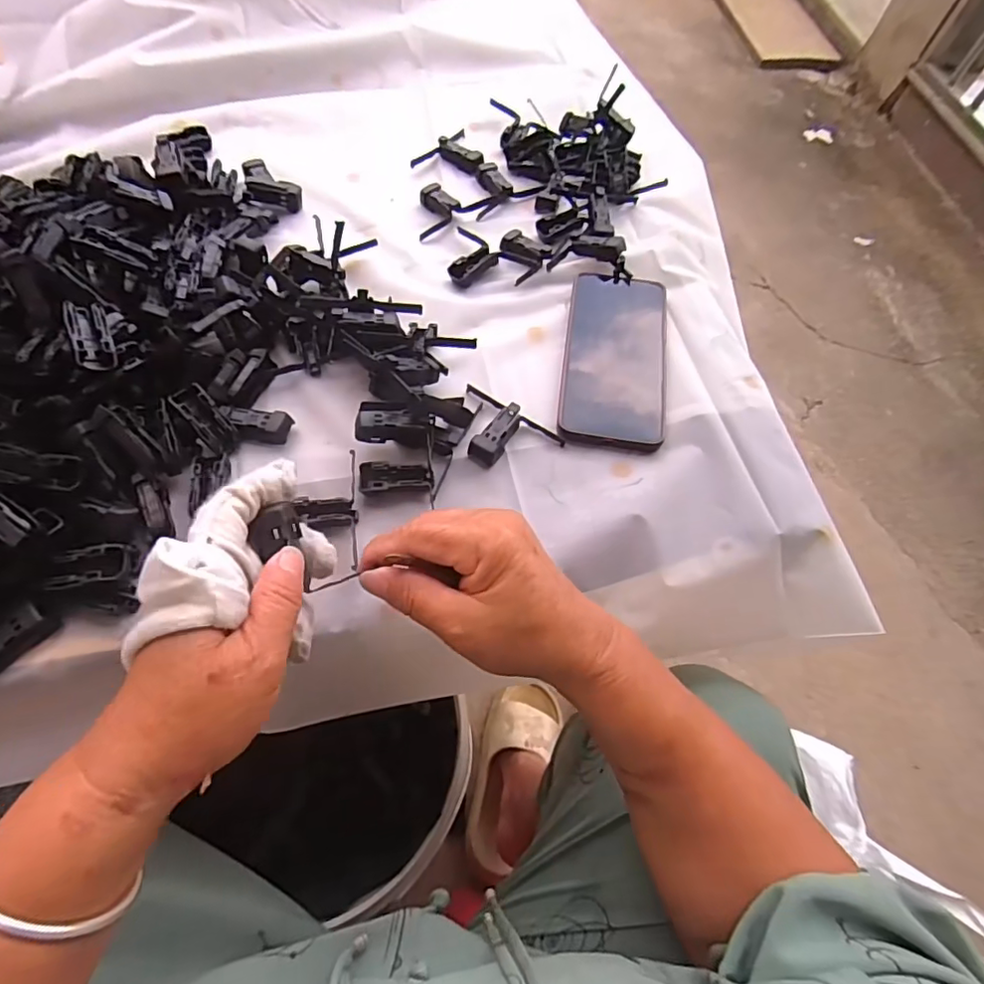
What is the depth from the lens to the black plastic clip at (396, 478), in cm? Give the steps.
Edges: (358, 478), (434, 478)
Physical size across the view ~ 5.1 cm
Apparent size = 434 - 358 = 76 px
Focal length ~ 550 px
Depth = focal length * physical size / apparent size = 550 * 5.1 / 76 = 36.9 cm
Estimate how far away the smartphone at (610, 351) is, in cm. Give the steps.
Edges: (632, 279), (617, 448)
Physical size across the view ~ 13.4 cm
Apparent size = sqrt((632 - 617)**2 + (448 - 279)**2) = 170 px
Depth = focal length * physical size / apparent size = 550 * 13.4 / 170 = 43.4 cm
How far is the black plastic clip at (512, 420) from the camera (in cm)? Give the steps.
Edges: (467, 385), (565, 444)
Physical size across the view ~ 8.1 cm
Apparent size = sqrt((565 - 467)**2 + (444 - 385)**2) = 114 px
Depth = focal length * physical size / apparent size = 550 * 8.1 / 114 = 39.1 cm
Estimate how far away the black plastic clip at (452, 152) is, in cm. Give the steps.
Edges: (409, 163), (485, 163)
Physical size across the view ~ 7.3 cm
Apparent size = 485 - 409 = 76 px
Depth = focal length * physical size / apparent size = 550 * 7.3 / 76 = 52.8 cm
